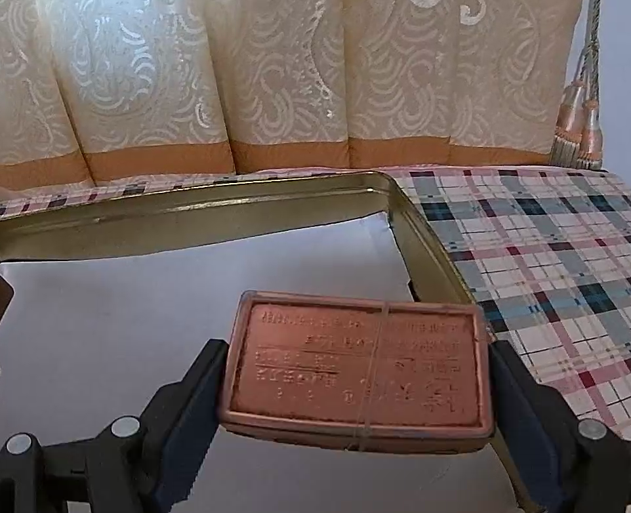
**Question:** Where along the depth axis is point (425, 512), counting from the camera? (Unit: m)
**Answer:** 0.120

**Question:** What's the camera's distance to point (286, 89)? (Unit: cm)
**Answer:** 30.3

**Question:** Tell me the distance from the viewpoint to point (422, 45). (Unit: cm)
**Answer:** 27.4

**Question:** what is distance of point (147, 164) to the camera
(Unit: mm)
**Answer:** 340

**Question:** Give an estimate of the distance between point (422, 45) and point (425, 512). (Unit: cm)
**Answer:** 30.2

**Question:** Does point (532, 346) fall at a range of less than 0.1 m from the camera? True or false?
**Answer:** False.

